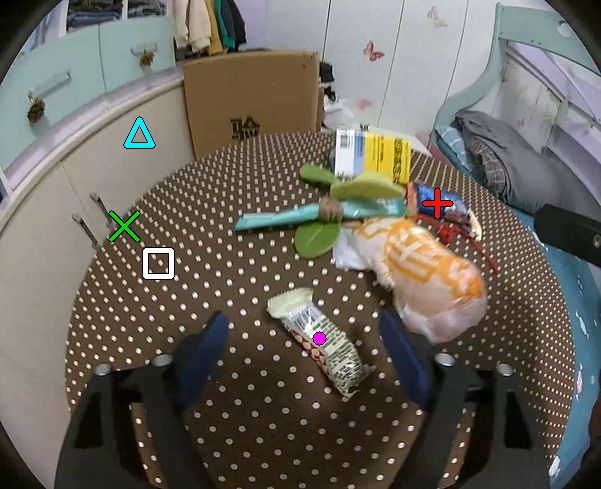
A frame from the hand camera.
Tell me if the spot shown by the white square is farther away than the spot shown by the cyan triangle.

No

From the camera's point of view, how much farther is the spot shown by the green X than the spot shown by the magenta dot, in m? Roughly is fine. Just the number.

0.06

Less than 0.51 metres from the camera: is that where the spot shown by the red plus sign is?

Yes

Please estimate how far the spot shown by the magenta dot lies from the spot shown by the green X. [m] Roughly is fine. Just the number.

0.22

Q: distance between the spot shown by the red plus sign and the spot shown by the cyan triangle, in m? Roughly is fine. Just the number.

0.69

